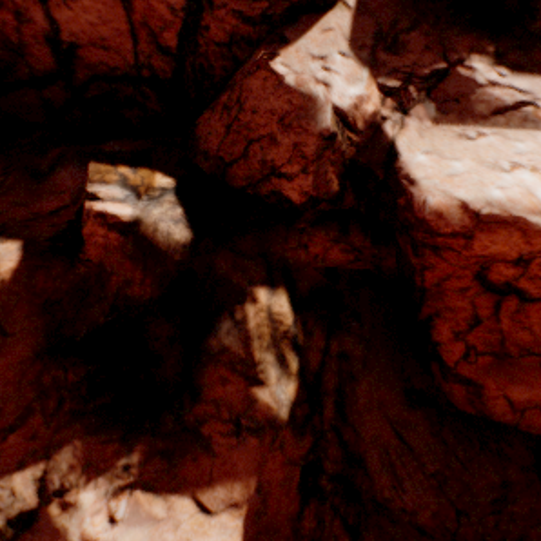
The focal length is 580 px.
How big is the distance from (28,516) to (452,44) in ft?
55.8

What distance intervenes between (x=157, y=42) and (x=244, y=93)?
481cm

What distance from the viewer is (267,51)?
1649 cm

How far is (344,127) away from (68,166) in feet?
26.6

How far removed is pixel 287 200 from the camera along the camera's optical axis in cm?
1549

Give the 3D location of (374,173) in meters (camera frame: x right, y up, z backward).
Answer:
(2.93, 2.78, -15.94)

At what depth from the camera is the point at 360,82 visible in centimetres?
1615

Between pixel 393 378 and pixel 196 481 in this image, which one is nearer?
pixel 196 481

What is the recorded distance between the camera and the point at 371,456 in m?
14.2

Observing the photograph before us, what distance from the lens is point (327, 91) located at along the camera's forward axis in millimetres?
15177

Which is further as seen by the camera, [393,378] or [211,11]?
[211,11]

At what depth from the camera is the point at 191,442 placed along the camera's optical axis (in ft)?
46.2

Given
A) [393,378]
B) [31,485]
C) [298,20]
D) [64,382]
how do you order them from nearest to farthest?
1. [31,485]
2. [64,382]
3. [393,378]
4. [298,20]

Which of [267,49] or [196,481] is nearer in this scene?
[196,481]

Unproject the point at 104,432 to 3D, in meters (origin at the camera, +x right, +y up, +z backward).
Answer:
(-3.79, -3.60, -14.05)

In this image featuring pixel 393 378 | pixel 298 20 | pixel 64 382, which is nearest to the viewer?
pixel 64 382

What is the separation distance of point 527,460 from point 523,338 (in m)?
2.96

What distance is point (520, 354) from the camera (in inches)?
601

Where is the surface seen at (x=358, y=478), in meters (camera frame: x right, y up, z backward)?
(2.00, -4.55, -13.79)

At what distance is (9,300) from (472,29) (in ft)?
52.1

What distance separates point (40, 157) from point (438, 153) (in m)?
11.8

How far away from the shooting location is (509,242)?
43.6ft

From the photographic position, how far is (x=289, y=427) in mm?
13967
